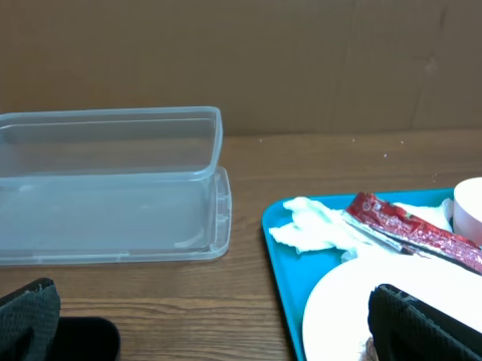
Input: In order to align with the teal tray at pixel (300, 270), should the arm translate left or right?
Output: That's right.
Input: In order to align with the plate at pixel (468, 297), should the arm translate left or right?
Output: That's right.
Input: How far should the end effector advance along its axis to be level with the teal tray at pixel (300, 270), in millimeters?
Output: 174 millimeters ahead.
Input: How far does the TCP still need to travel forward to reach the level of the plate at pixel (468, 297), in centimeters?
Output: About 12.4 centimeters, forward only.
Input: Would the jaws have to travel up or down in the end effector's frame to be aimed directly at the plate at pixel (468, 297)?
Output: In the gripper's own frame, the vertical direction toward the plate at pixel (468, 297) is down.
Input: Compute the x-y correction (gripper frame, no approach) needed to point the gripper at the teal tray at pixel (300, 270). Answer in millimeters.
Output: It's 81 millimeters to the right and 143 millimeters down in the gripper's frame.
